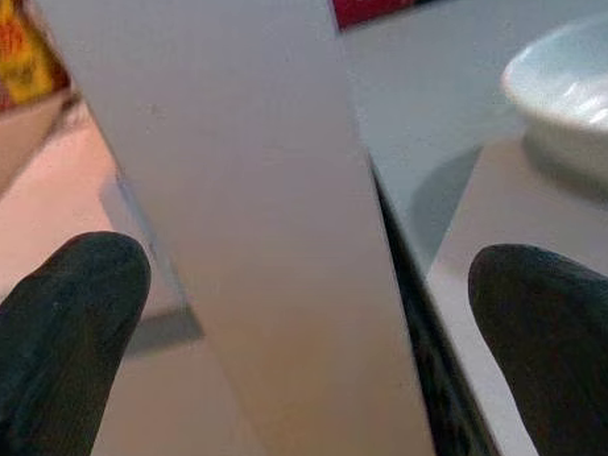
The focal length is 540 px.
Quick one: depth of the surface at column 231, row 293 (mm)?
around 214 mm
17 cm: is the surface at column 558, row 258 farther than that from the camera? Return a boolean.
false
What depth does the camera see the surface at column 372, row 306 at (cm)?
around 22.2 cm
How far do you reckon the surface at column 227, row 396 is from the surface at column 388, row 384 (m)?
around 0.076 m
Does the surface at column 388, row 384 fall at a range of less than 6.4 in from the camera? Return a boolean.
false
